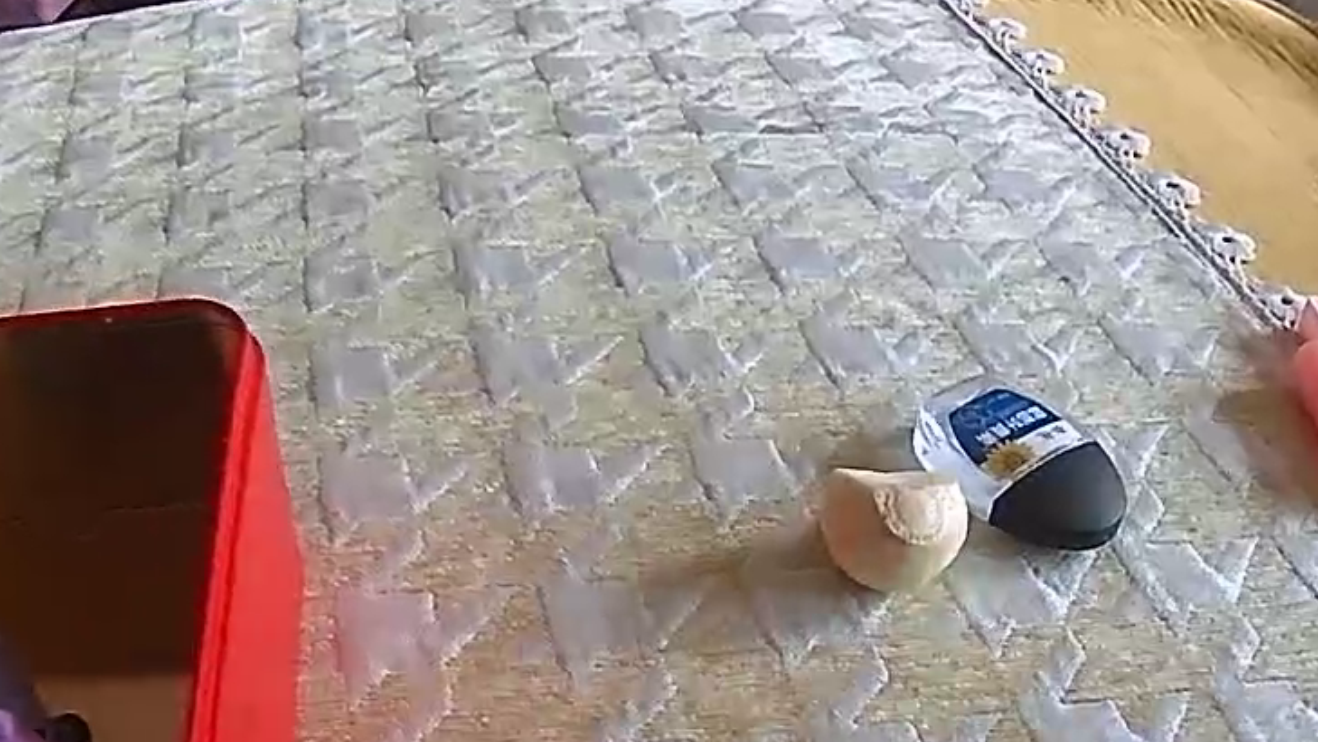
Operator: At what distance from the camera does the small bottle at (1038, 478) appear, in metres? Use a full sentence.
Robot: The distance from the camera to the small bottle at (1038, 478) is 0.301 m.
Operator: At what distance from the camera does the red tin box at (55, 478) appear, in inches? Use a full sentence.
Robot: Seen from the camera, the red tin box at (55, 478) lies at a depth of 10.5 in.
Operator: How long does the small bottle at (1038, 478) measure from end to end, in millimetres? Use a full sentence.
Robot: Along its longest axis, the small bottle at (1038, 478) measures 54 mm.
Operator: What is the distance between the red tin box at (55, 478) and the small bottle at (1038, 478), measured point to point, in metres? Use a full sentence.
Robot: As the crow flies, the red tin box at (55, 478) to the small bottle at (1038, 478) is 0.219 m.
